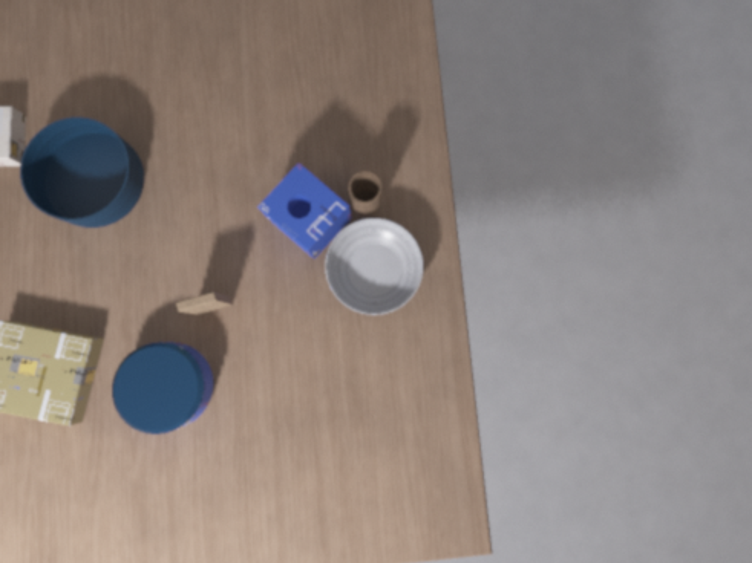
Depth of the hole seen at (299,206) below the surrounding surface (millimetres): 21
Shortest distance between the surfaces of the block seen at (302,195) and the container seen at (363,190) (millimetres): 7
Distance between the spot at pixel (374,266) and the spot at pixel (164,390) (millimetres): 230
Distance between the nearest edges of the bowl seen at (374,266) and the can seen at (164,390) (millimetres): 142
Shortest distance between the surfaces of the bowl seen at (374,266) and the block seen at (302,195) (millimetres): 6
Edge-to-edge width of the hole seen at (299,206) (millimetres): 23
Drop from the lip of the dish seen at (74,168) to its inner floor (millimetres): 31
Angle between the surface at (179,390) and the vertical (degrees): 90
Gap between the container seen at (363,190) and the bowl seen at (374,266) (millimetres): 8
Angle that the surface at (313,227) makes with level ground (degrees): 1
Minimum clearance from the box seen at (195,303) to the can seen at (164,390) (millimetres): 32
